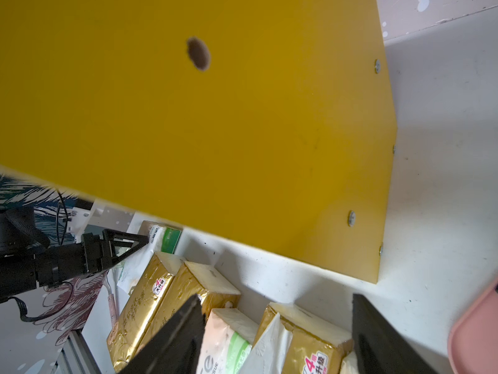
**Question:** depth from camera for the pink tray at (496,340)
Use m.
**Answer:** 0.18

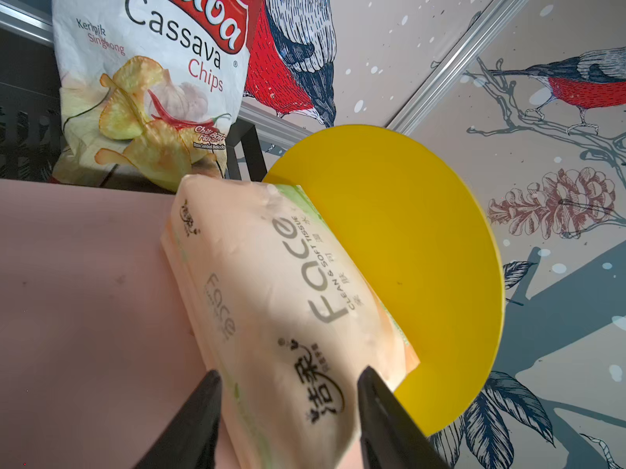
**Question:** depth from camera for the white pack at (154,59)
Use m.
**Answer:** 0.21

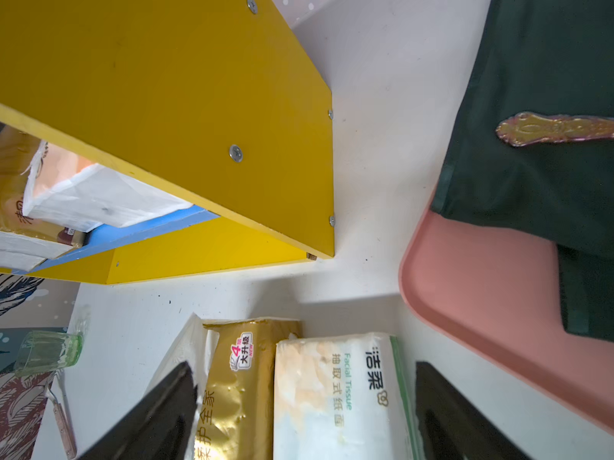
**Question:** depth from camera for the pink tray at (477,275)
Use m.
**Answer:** 0.19

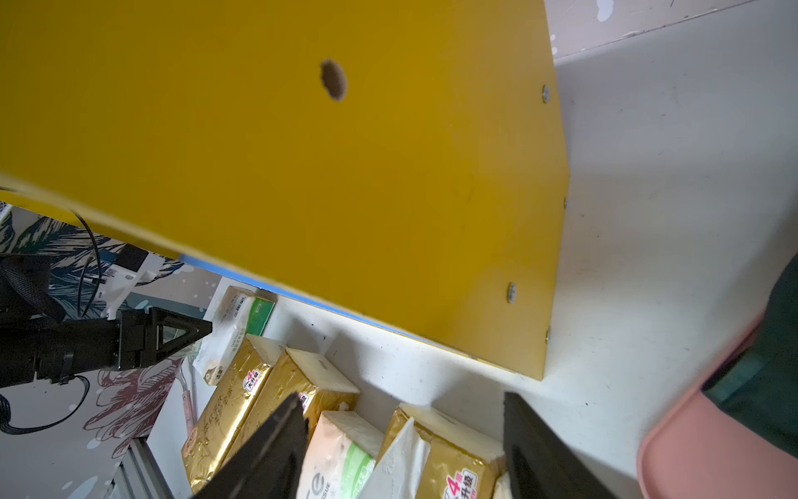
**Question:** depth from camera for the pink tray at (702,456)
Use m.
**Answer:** 0.18

